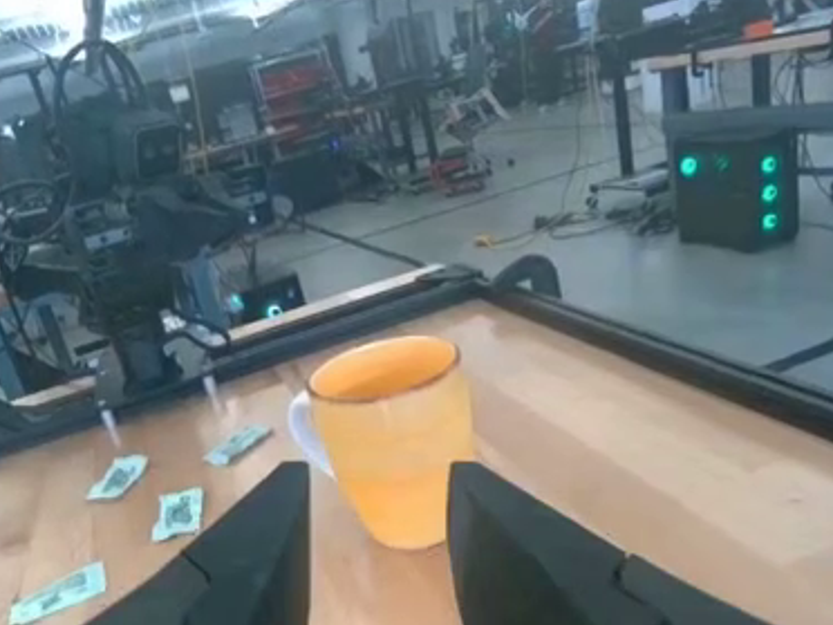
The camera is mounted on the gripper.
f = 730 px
The gap between the jaw tips and the cup is about 26.7 cm.
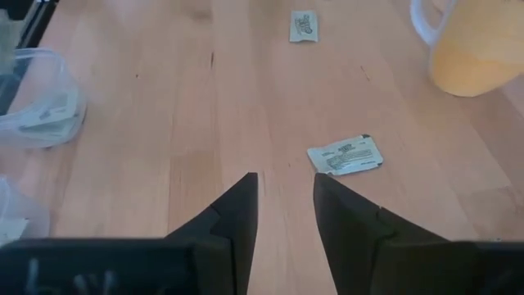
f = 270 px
The gap between the jaw tips and the packet is about 13.8 cm.
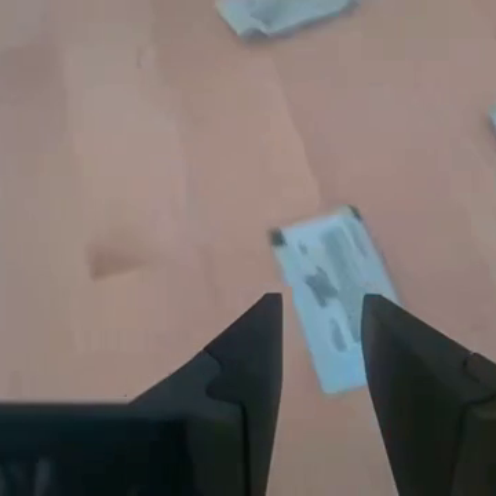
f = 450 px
The gap between the jaw tips and the packet is about 5.0 cm.
